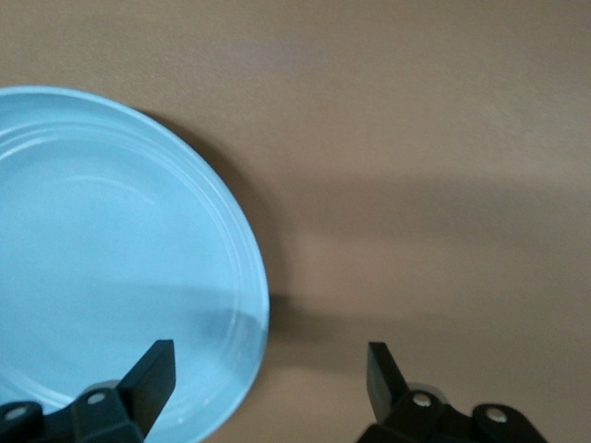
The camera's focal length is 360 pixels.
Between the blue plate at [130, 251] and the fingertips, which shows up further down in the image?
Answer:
The fingertips are further down in the image.
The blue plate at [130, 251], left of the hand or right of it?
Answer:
My answer: left.
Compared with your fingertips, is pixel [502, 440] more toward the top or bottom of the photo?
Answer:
Pixel [502, 440] is closer to the bottom edge than the fingertips.
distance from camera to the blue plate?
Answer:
That's 7.2 in.
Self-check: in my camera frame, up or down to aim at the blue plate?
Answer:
Move up in the image.
